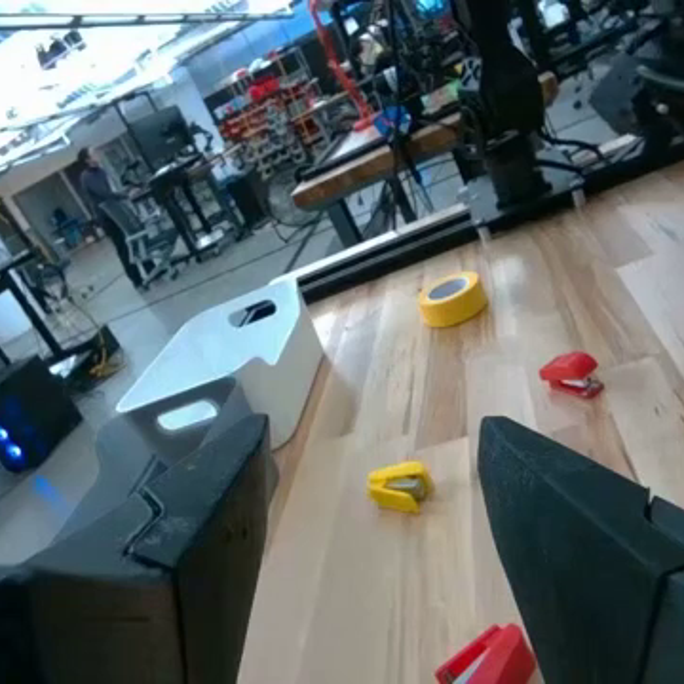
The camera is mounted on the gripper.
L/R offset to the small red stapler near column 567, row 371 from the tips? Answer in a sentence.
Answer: Measured sideways from the fingers, the position of the small red stapler near column 567, row 371 is 14.4cm to the right.
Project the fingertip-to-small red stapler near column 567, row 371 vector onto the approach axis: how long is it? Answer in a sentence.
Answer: Looking down the gripper's axis, the fingertips are behind the small red stapler near column 567, row 371 by 27.7cm.
